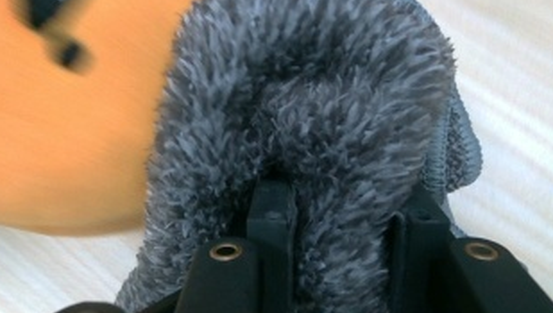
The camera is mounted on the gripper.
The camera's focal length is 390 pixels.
Please tell me the depth of the grey cloth at 314,111 as seen from the camera. In millimeters, please. Just the number. 79
Measure how far the surface at 260,174 and the grey cloth at 314,111 are from each other. In millimeters, please. Just the number. 20
Is it the case that the surface at 417,160 is closer to the camera than the surface at 532,183? Yes or no? Yes
what depth is the surface at 297,2 at
In millimeters, please. Just the number. 77
